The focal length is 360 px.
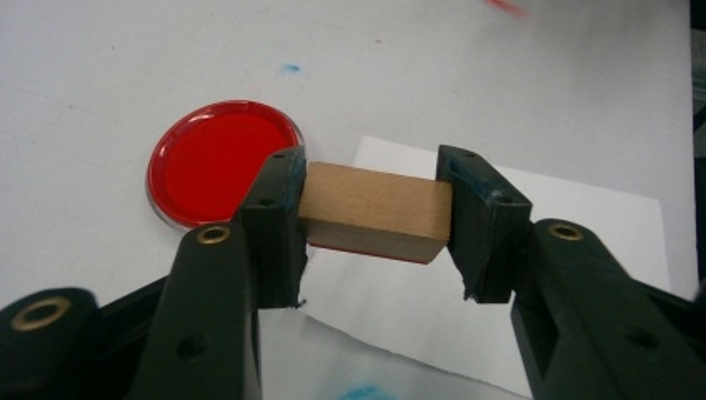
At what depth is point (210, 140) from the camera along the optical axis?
7.30 inches

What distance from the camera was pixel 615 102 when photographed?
0.201m

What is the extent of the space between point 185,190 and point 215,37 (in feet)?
0.431

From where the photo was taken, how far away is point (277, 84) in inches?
8.71

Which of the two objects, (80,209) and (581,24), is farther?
(581,24)

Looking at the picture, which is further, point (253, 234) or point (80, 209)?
point (80, 209)

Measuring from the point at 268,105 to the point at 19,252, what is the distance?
0.466 feet

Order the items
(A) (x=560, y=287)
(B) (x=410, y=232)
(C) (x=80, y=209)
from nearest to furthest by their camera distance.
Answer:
(A) (x=560, y=287)
(B) (x=410, y=232)
(C) (x=80, y=209)

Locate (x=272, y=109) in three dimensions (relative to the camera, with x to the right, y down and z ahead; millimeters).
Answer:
(-42, -48, 192)

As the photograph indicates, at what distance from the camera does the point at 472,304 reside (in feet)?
0.500

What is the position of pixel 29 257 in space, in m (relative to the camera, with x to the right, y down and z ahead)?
(-0.156, 0.028, 0.173)

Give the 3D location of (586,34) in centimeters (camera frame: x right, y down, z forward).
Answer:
(15.1, -10.6, 22.9)

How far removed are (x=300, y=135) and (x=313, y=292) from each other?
0.262 ft

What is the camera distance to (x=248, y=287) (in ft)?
0.202

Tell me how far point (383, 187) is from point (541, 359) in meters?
0.050

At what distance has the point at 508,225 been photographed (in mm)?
75

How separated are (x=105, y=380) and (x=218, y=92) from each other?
7.57 inches

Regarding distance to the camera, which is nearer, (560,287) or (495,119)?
(560,287)

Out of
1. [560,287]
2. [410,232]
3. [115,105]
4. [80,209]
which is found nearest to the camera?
[560,287]

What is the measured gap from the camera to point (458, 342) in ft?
0.477

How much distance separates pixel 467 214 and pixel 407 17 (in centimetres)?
20.5

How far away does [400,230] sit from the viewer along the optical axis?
0.287 feet

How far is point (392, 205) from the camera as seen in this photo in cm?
9.0
